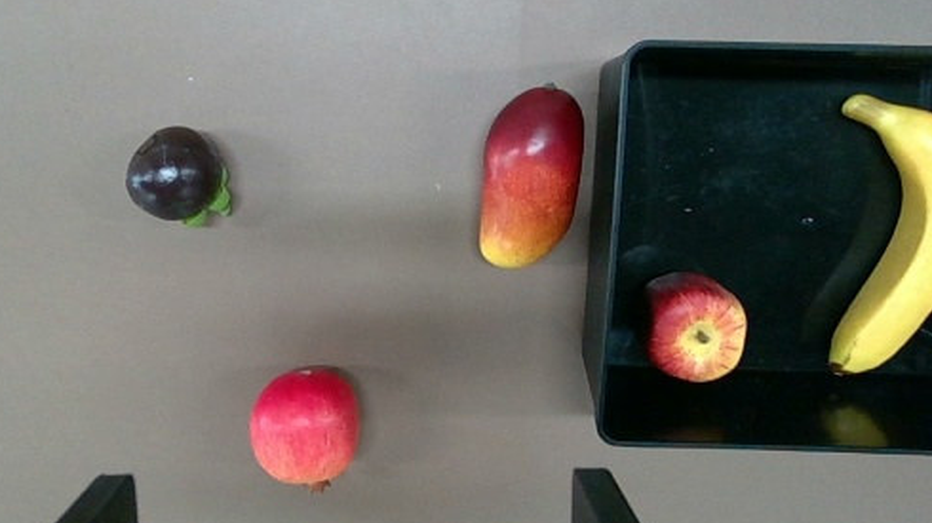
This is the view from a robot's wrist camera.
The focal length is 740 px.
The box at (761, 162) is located 434 millimeters from the end effector's fingertips.
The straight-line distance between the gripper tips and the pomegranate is 338 millimeters.
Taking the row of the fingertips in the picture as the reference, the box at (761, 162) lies above it.
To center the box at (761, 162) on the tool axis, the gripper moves 254 millimeters right and 65 millimeters up.
